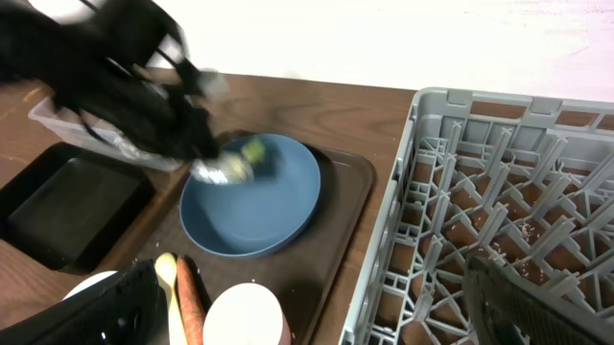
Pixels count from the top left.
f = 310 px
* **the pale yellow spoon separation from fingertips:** 15.6 inches
